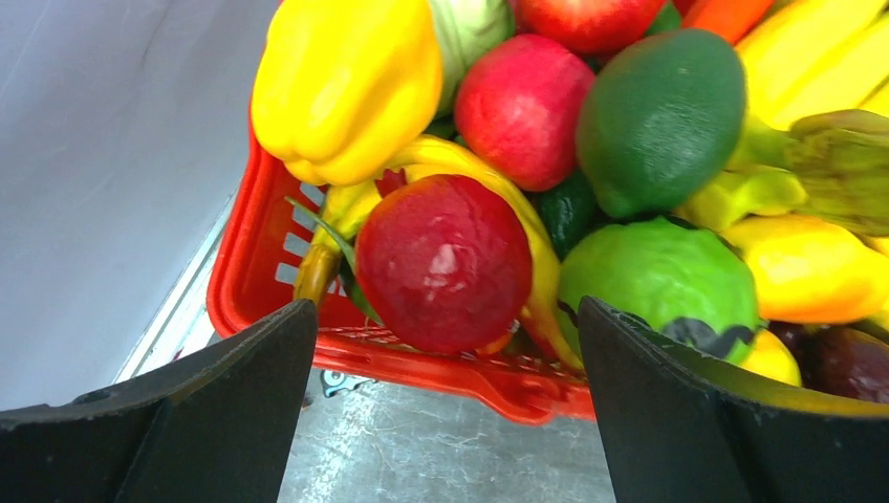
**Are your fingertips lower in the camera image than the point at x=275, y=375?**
No

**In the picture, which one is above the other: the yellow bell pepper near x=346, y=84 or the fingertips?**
The yellow bell pepper near x=346, y=84

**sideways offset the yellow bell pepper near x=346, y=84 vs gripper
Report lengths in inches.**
Left 1.5 inches

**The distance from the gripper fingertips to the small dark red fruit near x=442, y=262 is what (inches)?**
0.8 inches

